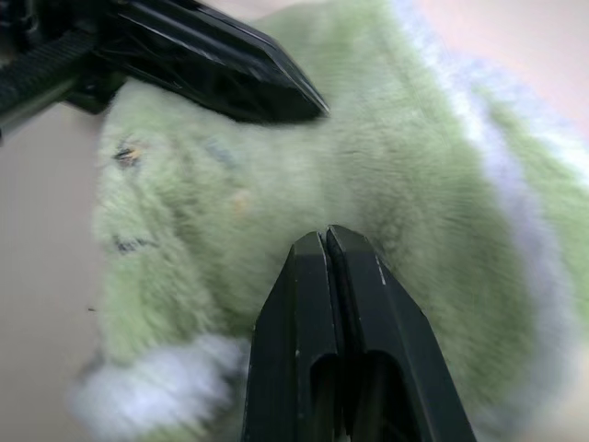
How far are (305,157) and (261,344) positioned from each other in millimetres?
63

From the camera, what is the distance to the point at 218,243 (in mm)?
93

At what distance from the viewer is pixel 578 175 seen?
88 millimetres

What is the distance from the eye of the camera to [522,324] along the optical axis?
0.236 ft

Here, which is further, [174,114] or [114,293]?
[174,114]

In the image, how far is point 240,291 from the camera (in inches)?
3.40

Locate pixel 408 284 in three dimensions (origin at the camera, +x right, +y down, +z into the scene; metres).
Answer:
(0.027, 0.015, 0.084)

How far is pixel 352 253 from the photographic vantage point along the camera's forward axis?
0.245ft

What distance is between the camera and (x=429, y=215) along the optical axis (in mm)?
89

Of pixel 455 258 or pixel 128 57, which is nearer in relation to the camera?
pixel 455 258

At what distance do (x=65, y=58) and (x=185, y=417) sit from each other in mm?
106

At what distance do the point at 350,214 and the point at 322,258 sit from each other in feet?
0.09

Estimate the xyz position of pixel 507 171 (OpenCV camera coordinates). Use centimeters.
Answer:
(5.3, -1.2, 8.8)

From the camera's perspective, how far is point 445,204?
88 millimetres

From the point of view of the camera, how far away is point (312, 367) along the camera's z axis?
2.24 inches

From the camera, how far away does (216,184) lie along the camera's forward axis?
103 mm

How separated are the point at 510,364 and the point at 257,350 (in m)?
0.05

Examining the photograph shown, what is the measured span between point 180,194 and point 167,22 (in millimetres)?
57

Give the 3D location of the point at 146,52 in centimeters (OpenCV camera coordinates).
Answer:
(-4.5, -5.3, 11.3)

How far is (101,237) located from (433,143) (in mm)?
88

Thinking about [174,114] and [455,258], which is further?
[174,114]
